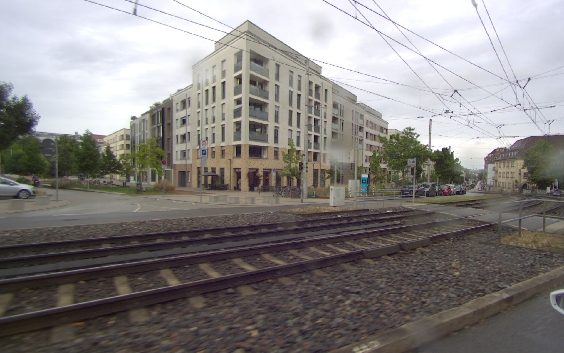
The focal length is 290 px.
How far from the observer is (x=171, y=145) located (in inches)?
2214

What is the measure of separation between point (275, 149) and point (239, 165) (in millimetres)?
7508

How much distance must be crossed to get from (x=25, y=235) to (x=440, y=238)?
10396 mm

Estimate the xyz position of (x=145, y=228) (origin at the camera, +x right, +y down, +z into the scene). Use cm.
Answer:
(-414, 142, 865)

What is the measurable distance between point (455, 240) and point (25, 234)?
35.1 feet

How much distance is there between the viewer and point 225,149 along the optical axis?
131ft

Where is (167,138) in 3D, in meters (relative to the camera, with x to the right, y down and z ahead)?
(-23.53, -7.87, 58.60)

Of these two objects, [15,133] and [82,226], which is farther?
[15,133]

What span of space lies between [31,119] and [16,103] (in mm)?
1393

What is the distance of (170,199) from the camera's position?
64.5 ft

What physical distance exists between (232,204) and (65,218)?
8281 mm

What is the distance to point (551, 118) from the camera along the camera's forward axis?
22.8 metres

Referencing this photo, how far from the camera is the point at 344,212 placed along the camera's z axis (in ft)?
43.8

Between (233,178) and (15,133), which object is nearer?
(15,133)

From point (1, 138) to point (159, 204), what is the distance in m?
15.1

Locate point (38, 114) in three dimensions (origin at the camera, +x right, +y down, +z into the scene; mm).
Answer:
(-19301, -4848, 22709)

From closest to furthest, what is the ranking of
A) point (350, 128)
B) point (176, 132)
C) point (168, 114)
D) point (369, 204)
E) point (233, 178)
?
point (369, 204)
point (233, 178)
point (176, 132)
point (168, 114)
point (350, 128)

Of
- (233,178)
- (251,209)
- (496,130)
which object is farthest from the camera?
(233,178)

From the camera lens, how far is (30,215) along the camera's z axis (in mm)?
11038

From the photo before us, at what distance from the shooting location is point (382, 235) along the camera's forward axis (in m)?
8.09

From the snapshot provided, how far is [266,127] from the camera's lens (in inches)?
1590

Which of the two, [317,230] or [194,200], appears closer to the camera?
[317,230]

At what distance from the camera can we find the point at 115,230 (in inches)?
324
